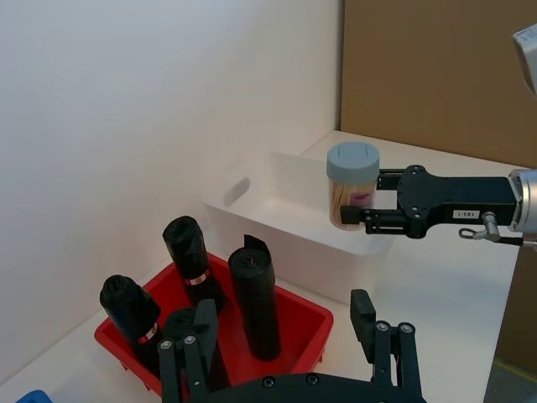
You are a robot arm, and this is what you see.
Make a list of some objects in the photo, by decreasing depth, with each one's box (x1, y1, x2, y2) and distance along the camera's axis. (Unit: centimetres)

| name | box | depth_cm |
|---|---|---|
| white plastic bin | [204, 153, 394, 303] | 69.1 |
| red plastic tray | [95, 255, 333, 395] | 41.4 |
| black plastic bag roll | [163, 216, 225, 312] | 38.2 |
| black plastic bag roll | [100, 275, 163, 377] | 33.8 |
| black plastic bag roll | [228, 235, 280, 361] | 33.6 |

